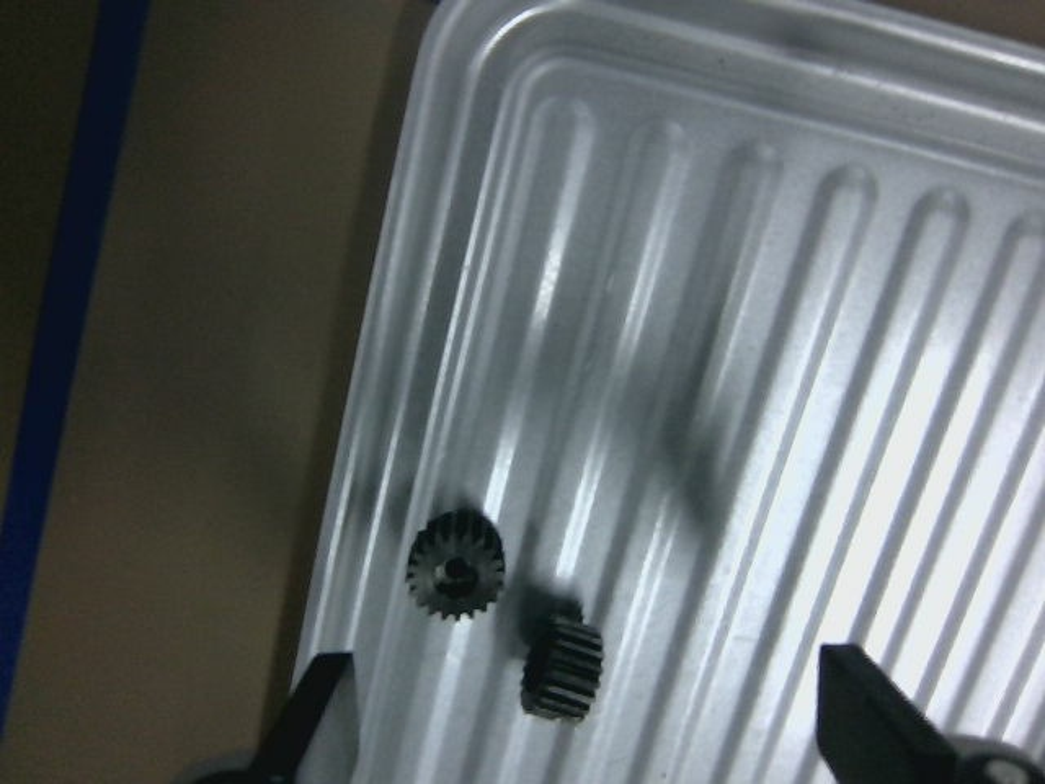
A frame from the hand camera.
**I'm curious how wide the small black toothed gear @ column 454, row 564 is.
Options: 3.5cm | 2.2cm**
2.2cm

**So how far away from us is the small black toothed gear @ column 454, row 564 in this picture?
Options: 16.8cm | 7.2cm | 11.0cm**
16.8cm

